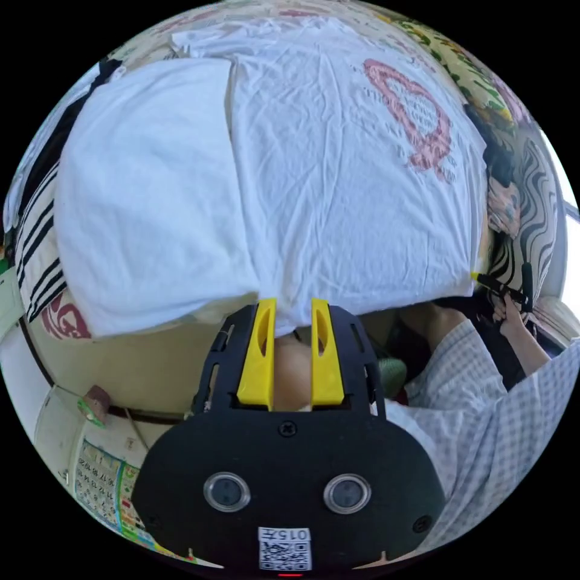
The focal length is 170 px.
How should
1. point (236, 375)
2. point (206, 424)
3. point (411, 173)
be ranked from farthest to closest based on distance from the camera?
1. point (411, 173)
2. point (236, 375)
3. point (206, 424)

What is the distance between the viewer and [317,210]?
219 millimetres

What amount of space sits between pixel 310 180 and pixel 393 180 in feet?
0.521

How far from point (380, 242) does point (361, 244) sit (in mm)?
42

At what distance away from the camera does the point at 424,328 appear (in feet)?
1.626

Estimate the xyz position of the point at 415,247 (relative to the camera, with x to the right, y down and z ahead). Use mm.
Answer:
(254, -102, 288)

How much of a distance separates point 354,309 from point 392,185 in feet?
0.782

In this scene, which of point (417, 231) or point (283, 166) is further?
point (417, 231)

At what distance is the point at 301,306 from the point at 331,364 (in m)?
0.200

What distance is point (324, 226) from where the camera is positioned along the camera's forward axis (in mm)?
230

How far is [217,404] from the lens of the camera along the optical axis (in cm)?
5.6

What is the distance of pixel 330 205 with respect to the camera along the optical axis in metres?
0.220

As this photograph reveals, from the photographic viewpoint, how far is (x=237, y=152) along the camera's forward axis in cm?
15.6

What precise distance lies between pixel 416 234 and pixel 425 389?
1.399 ft

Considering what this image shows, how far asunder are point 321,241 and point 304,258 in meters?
0.035

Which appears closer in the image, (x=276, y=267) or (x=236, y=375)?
(x=236, y=375)

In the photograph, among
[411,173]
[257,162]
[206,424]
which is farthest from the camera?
[411,173]

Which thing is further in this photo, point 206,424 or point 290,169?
point 290,169

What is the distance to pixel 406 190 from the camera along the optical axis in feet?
0.772

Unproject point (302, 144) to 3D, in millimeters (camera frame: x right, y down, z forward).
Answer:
(13, -196, 167)

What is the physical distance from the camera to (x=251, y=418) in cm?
4.9

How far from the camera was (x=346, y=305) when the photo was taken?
0.303 metres

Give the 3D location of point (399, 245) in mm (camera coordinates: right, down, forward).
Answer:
(204, -97, 278)
